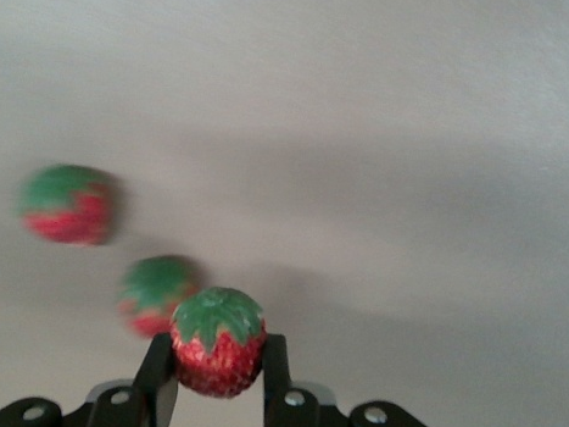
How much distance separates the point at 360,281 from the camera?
0.677 ft

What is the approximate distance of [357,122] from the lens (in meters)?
0.19

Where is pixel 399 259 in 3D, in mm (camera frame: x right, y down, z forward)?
(48, 19, 203)

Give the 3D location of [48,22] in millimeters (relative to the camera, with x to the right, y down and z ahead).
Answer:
(-93, -75, 175)

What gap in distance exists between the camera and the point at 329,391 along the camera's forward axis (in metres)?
0.20

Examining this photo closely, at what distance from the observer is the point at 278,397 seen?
0.12 metres

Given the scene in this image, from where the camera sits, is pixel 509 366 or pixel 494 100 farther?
pixel 509 366

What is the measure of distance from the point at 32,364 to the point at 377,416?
0.596 feet

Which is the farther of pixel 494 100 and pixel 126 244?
pixel 126 244

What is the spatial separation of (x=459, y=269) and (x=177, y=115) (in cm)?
13.4

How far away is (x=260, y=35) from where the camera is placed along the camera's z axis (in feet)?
0.58

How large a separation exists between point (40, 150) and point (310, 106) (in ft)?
0.37

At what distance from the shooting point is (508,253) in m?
0.20

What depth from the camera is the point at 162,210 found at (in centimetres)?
19.8

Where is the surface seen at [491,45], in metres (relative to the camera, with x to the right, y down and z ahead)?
(0.077, -0.062, 0.177)

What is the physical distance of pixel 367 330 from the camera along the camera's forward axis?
0.21 metres

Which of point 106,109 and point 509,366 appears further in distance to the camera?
point 509,366

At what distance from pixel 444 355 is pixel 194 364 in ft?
0.41

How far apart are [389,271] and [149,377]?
0.369 feet

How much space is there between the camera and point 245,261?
0.20 metres

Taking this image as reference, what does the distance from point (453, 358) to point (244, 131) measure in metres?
0.14
